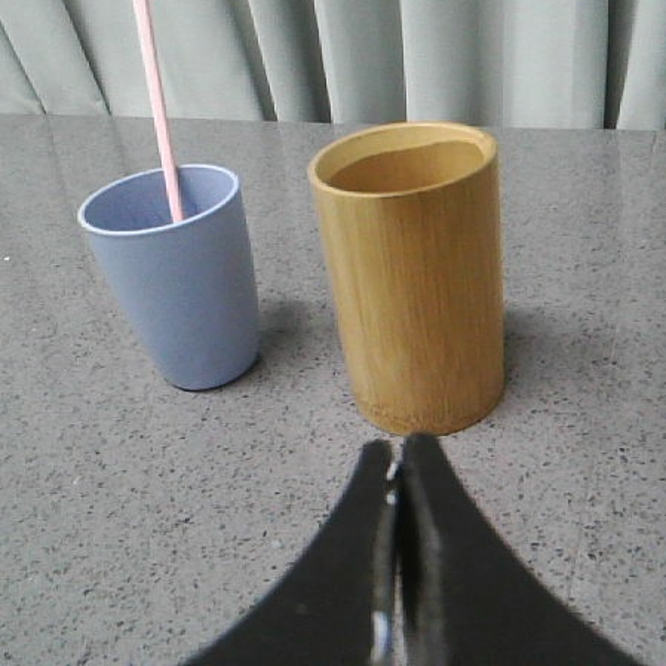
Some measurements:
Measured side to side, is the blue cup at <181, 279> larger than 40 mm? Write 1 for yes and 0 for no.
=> 1
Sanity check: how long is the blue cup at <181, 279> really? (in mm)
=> approx. 120 mm
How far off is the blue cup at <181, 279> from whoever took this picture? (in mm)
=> approx. 349 mm
